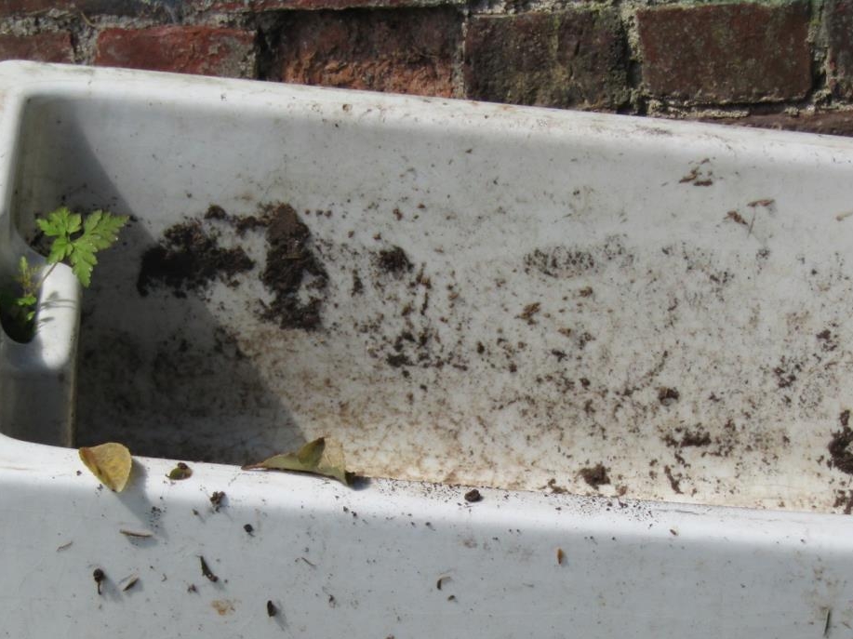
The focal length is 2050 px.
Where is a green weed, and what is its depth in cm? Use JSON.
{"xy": [59, 248], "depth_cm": 109.2}
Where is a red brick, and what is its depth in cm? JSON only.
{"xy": [368, 50], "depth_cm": 125.4}
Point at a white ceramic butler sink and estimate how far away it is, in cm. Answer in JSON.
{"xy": [541, 525], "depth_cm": 91.2}
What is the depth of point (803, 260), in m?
1.198
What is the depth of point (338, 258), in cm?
120.7
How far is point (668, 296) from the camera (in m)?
1.214
